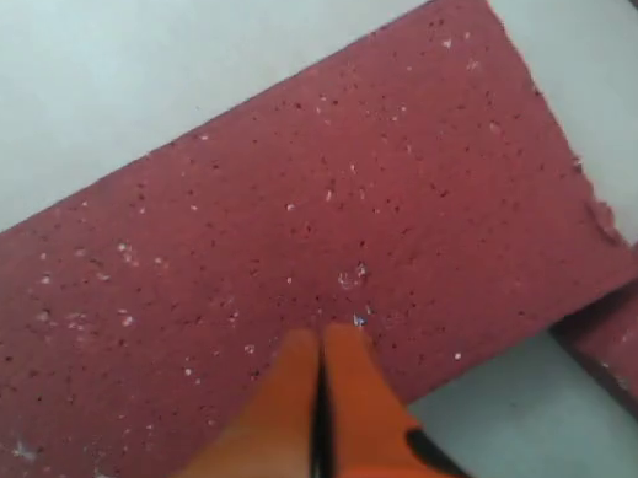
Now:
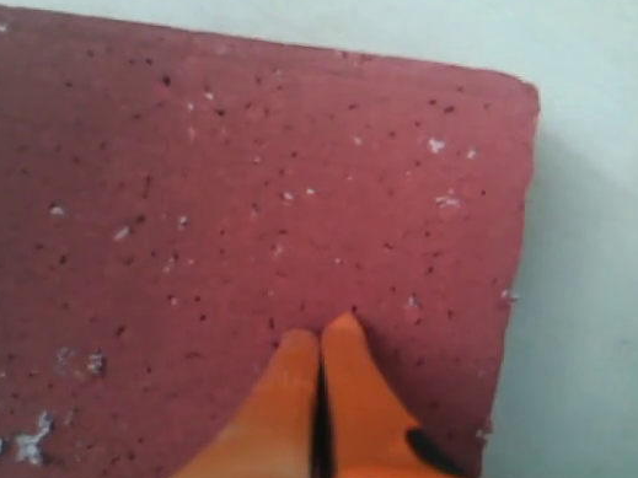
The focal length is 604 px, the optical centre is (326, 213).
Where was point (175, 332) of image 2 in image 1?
[245, 331]
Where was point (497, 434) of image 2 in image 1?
hidden
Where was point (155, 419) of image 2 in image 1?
[220, 381]
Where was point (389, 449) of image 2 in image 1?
on the gripper
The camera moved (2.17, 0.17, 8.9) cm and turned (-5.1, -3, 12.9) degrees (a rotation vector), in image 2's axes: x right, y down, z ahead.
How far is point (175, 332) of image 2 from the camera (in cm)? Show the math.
Match in image 1: (245, 331)
Lens distortion: small
With the camera's turn undone = (245, 331) rotated by (5.1, 3, -12.9) degrees = (300, 287)
Shift in x = 300 - 175 = 125 px
Pixels from centre = 300 - 326 = -26 px
Depth = (focal length * move right - pixels from centre * move ahead) / shift = (604 * 2.17 - (-26) * 8.9) / 125 = (1310.68 - (-231.4)) / 125 = 1542.08 / 125 = 12.3 cm
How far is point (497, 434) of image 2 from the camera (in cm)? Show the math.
Match in image 1: hidden, so can't triangulate
Estimated depth ~ 18.1 cm
